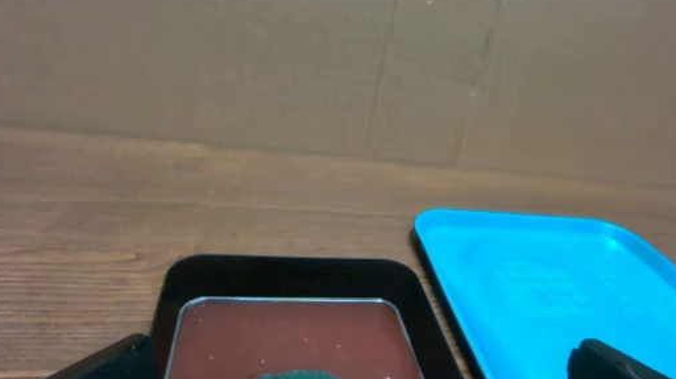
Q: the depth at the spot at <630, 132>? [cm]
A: About 68.3 cm
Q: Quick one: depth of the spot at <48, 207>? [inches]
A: About 16.4 in
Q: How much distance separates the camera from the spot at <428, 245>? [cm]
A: About 43.2 cm
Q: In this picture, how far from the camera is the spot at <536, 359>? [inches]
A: About 12.9 in
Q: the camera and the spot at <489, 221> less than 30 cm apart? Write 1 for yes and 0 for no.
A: 0
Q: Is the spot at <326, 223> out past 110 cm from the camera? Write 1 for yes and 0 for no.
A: 0
